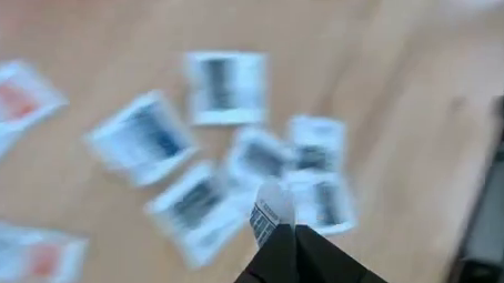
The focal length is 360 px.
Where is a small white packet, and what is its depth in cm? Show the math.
Position in the image: (225, 72)
Edges: (225, 52), (227, 124)
Size in pixels = √((227 - 225)² + (124 - 52)²) = 72 px
Physical size ≈ 5.0 cm
Depth = focal length × physical size / size in pixels = 360 × 5.0 / 72 = 25.0 cm
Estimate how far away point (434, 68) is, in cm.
37.1
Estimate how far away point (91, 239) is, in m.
0.20
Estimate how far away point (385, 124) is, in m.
0.33
